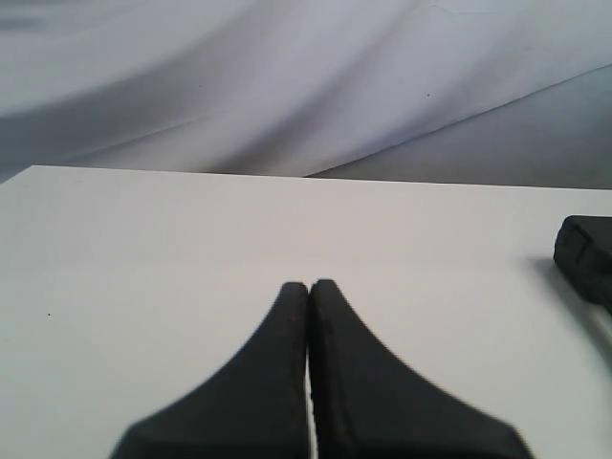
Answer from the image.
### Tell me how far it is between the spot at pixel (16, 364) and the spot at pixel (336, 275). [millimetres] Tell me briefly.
About 286 mm.

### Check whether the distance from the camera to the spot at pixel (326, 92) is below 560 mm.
nope

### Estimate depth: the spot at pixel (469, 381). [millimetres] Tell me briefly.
Approximately 360 mm.

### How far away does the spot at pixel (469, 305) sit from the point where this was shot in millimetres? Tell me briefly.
441 mm.

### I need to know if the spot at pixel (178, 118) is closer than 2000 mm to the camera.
yep

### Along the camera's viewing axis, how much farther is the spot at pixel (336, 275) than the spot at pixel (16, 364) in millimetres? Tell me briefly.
Around 109 mm deeper.

